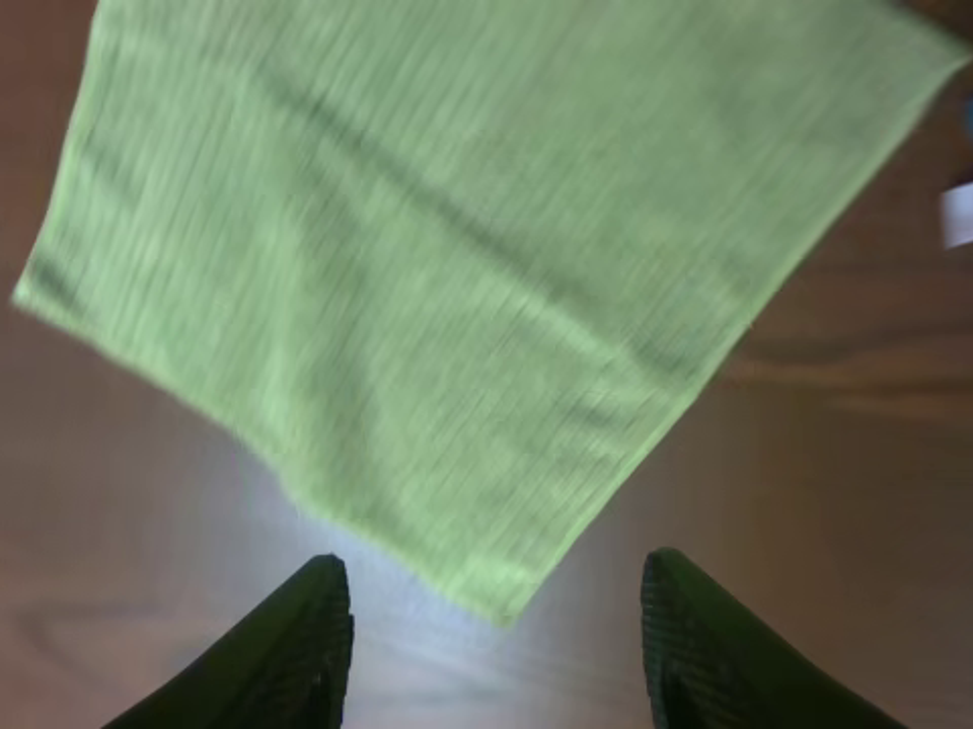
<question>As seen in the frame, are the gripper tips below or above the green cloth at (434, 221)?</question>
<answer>below</answer>
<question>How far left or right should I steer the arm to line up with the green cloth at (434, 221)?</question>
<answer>left: 23 millimeters</answer>
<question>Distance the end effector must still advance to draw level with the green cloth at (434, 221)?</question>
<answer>212 millimeters</answer>
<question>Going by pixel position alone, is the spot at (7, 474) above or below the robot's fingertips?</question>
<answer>above</answer>
